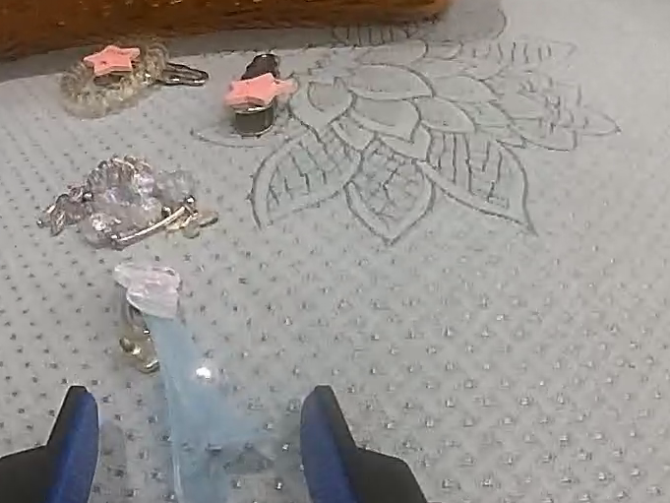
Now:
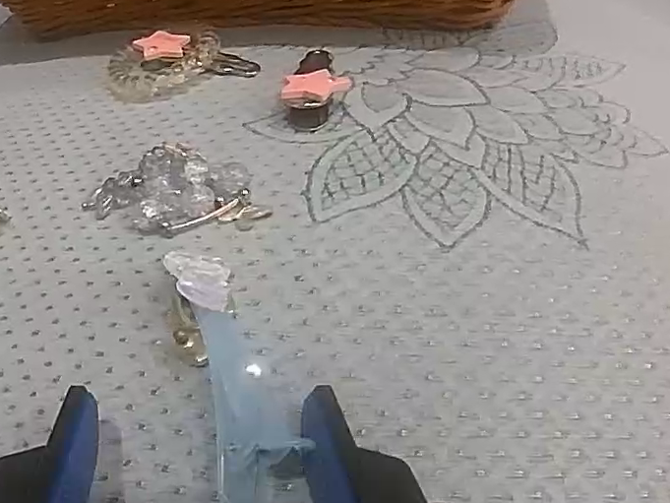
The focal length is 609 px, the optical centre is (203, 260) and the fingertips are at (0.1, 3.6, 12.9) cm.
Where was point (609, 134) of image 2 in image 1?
[559, 116]
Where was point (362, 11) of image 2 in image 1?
[310, 11]
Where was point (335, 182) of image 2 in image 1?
[279, 184]
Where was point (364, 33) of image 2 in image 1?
[312, 33]
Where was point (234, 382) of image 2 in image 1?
[186, 385]
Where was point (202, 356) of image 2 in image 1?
[152, 362]
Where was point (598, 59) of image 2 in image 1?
[549, 42]
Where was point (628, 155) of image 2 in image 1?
[578, 135]
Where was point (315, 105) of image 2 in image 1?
[259, 109]
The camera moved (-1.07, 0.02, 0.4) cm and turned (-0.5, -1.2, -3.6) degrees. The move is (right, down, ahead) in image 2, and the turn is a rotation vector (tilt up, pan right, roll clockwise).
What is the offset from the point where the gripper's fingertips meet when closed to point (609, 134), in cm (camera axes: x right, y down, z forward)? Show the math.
Match in image 1: (559, 116)
Lens distortion: too large to triangulate
Estimated depth ≈ 17.3 cm
Right of the camera ≈ 14.1 cm
Down from the camera ≈ -4.4 cm
Offset = (right, down, depth) - fingertips = (14.1, -4.4, 17.3) - (0.1, 3.6, 12.9) = (14.0, -8.0, 4.4) cm
Is that point where the fingertips would close? no
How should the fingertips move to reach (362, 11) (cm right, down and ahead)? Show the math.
Match in image 1: (310, 11)
Lens distortion: too large to triangulate
Estimated depth ≈ 23.8 cm
Right of the camera ≈ 6.8 cm
Down from the camera ≈ -10.6 cm
Offset = (right, down, depth) - fingertips = (6.8, -10.6, 23.8) - (0.1, 3.6, 12.9) = (6.7, -14.2, 10.9) cm
Is that point where the fingertips would close? no
